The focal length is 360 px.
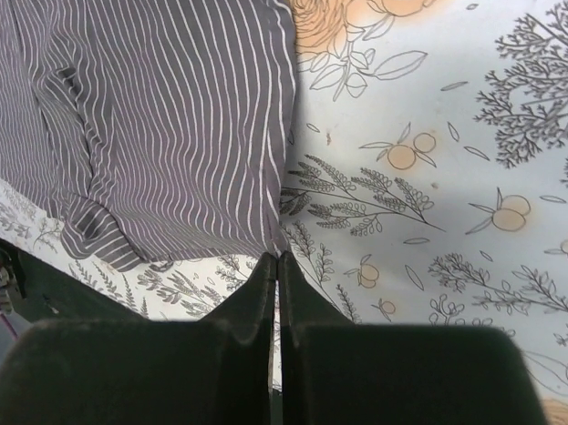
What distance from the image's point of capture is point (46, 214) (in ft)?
1.109

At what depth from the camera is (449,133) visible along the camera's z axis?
0.457 feet

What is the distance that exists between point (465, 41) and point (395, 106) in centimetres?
3.2

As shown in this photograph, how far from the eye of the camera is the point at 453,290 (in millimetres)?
159

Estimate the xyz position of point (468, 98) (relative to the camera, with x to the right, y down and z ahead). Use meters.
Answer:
(0.068, -0.042, 0.132)

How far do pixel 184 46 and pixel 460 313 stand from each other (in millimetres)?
187

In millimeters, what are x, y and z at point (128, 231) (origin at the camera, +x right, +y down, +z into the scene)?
(-118, 14, 270)

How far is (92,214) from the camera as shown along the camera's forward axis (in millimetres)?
283

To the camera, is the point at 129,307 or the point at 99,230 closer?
the point at 99,230

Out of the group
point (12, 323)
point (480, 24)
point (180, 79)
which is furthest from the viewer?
point (12, 323)

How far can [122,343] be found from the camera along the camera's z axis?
33 mm

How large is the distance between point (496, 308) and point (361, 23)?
13.2 cm

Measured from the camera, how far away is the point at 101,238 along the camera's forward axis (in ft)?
0.931

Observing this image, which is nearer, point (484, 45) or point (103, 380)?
point (103, 380)

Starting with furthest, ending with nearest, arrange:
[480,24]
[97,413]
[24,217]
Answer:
[24,217] > [480,24] > [97,413]

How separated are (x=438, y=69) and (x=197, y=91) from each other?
0.119 m

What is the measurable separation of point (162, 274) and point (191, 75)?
152 millimetres

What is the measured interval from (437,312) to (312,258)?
6.6 centimetres

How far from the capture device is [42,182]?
0.319 m

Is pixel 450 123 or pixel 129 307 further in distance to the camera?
pixel 129 307

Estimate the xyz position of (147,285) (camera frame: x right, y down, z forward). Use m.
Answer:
(-0.110, 0.059, 0.287)

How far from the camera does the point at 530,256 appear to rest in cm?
13.9

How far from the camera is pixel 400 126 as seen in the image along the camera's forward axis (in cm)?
14.8
